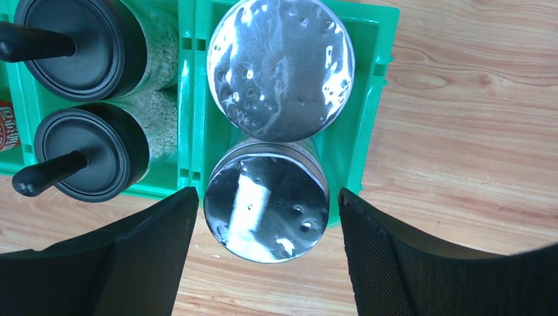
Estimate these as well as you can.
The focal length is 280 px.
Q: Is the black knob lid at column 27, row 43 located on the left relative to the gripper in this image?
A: yep
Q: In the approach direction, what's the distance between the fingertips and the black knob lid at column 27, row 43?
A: 33 mm
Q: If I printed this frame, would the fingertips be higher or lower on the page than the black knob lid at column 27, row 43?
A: lower
